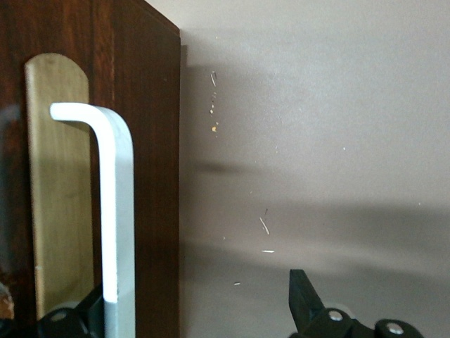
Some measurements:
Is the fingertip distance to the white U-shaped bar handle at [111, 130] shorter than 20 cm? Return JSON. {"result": true}
